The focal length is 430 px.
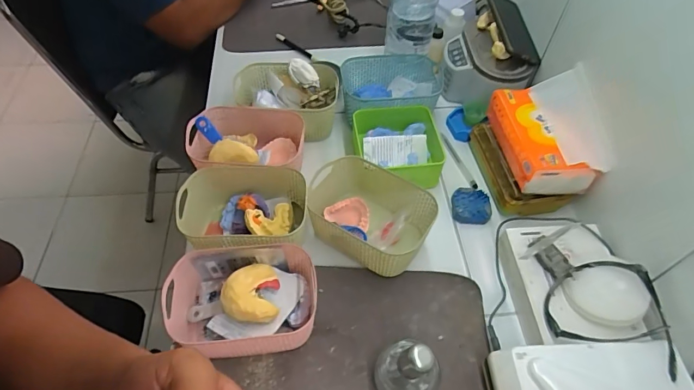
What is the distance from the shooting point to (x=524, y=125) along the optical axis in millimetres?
633

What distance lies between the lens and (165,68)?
105.8 cm

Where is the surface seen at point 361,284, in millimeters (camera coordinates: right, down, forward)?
(21, 124, 595)

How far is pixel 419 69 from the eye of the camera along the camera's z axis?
793mm

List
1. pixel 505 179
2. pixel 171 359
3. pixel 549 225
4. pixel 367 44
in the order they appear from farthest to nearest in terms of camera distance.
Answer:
pixel 367 44, pixel 505 179, pixel 549 225, pixel 171 359

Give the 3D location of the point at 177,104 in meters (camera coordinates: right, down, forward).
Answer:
(-0.444, -0.238, 1.125)

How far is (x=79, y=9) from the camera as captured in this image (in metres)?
0.997

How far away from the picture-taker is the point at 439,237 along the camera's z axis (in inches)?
27.40

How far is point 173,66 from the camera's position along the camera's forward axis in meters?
1.052

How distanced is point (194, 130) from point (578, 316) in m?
0.593

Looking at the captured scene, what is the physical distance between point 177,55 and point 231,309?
0.731 meters

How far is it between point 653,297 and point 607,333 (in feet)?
0.226

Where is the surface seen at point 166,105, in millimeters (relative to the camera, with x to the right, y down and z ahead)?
(-474, -235, 1128)

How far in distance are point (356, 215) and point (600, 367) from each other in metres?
0.345

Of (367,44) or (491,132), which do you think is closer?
(491,132)

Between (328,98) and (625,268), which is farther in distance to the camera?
(328,98)

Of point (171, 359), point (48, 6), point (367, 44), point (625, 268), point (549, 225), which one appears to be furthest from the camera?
point (48, 6)

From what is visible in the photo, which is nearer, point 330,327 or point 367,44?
point 330,327

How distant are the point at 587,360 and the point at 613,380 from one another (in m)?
0.029

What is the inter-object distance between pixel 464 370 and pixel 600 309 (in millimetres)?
181

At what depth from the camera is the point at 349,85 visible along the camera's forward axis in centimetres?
82.0

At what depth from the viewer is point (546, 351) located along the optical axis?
1.574ft

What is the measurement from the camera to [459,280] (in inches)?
23.27
